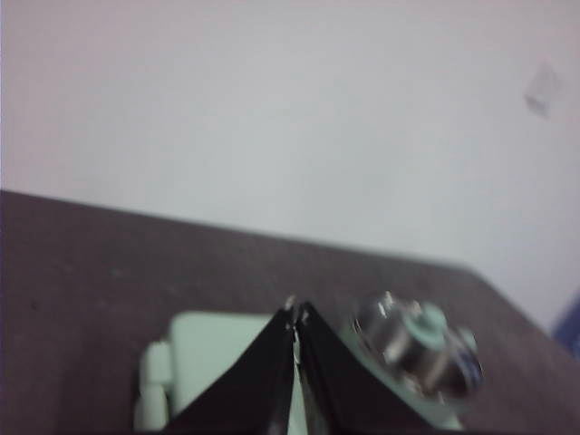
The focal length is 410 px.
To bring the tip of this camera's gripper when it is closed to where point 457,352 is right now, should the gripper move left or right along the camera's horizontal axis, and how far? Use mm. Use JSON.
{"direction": "right", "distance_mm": 195}

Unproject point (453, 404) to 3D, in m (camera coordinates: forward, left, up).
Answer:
(0.417, -0.158, -0.188)

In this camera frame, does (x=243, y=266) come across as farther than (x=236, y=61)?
Yes

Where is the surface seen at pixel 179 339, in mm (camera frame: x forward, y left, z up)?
(420, 119, -124)

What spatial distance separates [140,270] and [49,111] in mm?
283

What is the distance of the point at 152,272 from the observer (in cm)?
63.6

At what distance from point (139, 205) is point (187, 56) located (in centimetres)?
28.4

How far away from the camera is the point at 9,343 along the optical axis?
0.442 meters

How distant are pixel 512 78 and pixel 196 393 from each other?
904mm

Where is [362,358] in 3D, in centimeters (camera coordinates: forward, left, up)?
(42.5, -6.7, -14.5)

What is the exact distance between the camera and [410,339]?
50.9 cm

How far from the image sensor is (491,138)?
97.6cm

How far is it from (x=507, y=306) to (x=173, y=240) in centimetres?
81.7

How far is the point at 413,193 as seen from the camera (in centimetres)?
98.7

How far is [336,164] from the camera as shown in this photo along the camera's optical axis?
87.2 cm

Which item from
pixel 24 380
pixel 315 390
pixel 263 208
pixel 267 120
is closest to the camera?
pixel 315 390

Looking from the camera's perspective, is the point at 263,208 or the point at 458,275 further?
the point at 458,275

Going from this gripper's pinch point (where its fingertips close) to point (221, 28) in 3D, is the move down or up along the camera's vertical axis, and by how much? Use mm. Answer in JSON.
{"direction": "up", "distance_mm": 330}

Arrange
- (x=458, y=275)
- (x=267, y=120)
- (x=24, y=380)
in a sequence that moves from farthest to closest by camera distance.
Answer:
(x=458, y=275)
(x=267, y=120)
(x=24, y=380)

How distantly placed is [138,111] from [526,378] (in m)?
0.842

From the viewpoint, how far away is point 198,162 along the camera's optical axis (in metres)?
0.763

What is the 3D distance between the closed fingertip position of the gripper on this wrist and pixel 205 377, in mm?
296

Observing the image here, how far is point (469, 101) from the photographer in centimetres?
90.0

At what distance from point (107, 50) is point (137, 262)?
325 millimetres

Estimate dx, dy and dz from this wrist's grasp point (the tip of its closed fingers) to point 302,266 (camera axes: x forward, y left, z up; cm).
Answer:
(69.4, -1.1, -7.2)

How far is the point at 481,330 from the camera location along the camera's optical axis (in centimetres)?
87.0

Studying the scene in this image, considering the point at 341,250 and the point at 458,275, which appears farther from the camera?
the point at 458,275
